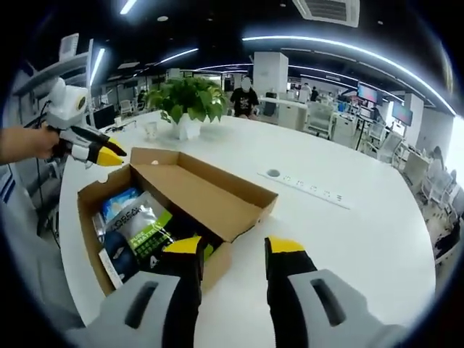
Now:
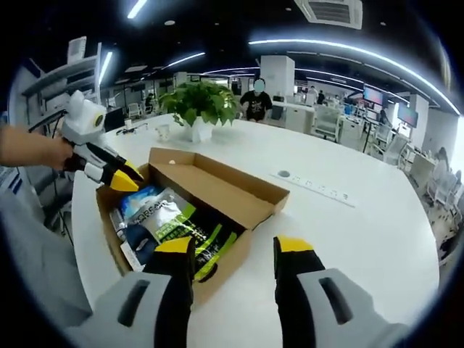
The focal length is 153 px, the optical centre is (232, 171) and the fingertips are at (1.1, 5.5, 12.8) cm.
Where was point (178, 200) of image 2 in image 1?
[155, 206]
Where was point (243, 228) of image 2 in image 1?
[221, 239]
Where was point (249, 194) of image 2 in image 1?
[235, 197]
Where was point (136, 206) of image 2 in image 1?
[117, 210]
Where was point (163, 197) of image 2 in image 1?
[141, 202]
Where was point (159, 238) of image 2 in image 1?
[134, 247]
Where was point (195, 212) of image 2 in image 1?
[171, 219]
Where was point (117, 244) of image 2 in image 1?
[95, 251]
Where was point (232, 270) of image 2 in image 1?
[213, 282]
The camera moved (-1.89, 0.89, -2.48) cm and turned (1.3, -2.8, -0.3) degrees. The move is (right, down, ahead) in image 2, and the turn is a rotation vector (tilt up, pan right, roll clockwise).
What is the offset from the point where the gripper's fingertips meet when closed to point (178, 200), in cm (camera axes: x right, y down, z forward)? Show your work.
Match in image 1: (155, 206)
Lens distortion: too large to triangulate
Estimated depth ≈ 23.7 cm
Right of the camera ≈ -8.8 cm
Down from the camera ≈ 4.7 cm
Offset = (right, down, depth) − fingertips = (-8.8, 4.7, 23.7) − (1.1, 5.5, 12.8) = (-9.9, -0.8, 10.9) cm
Between the fingers? no
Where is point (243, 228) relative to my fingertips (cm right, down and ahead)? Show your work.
Match in image 1: (221, 239)
Lens distortion: too large to triangulate
Estimated depth ≈ 18.3 cm
Right of the camera ≈ 1.3 cm
Down from the camera ≈ 7.1 cm
Offset = (right, down, depth) − fingertips = (1.3, 7.1, 18.3) − (1.1, 5.5, 12.8) = (0.2, 1.6, 5.5) cm
Between the fingers? no
